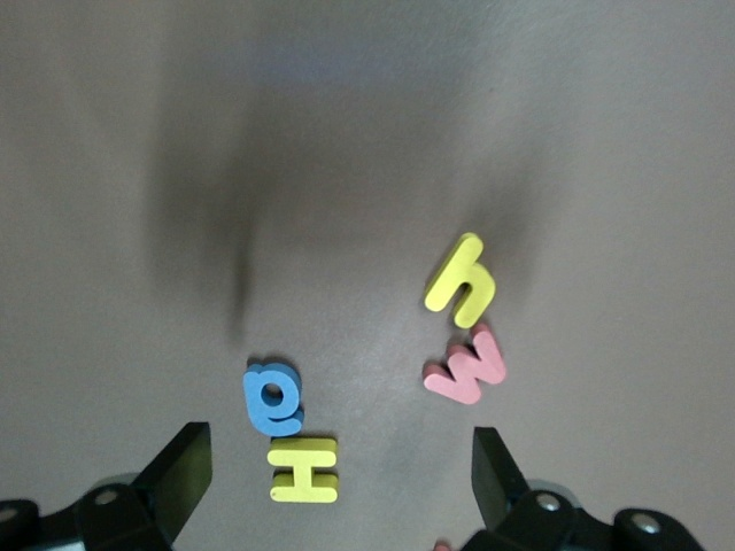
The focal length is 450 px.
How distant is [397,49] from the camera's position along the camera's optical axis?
15.9 centimetres

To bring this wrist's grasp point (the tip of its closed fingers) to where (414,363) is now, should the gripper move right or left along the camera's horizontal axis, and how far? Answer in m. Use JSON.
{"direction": "right", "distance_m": 0.029}

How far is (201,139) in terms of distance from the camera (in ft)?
0.55

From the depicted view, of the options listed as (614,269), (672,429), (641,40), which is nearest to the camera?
(641,40)

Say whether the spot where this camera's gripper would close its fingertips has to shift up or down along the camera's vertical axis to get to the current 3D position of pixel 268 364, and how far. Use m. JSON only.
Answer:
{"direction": "up", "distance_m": 0.026}

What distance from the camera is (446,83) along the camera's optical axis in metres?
0.16

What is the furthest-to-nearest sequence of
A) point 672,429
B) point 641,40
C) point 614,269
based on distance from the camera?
point 672,429 > point 614,269 > point 641,40

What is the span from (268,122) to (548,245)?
11.9cm

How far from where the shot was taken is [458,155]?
16.9 cm

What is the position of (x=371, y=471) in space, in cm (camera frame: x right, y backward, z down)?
(0.0, -21.0, 9.0)

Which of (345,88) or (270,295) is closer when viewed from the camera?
(345,88)

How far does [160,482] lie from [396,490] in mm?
128

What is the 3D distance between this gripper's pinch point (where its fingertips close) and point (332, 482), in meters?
0.05

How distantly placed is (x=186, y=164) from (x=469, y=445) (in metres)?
0.17

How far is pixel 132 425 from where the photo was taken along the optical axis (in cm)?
20.5

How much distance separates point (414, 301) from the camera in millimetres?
186

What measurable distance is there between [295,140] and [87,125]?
3.12 inches

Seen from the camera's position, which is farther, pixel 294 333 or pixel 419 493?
pixel 419 493

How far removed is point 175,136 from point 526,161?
0.13 m

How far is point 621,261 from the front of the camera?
0.589ft

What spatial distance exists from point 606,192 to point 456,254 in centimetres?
6.3

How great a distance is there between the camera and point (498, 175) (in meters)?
0.17

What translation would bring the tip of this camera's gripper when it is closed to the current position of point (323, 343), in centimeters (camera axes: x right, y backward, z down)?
(-1.0, -2.8, -3.5)

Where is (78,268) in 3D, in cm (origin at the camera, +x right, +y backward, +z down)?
(-12.2, -18.4, -0.5)

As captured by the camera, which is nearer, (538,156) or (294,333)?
(538,156)

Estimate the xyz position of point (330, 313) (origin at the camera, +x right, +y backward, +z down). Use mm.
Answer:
(-17, -188, 14)

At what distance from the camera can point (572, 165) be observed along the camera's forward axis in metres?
0.17
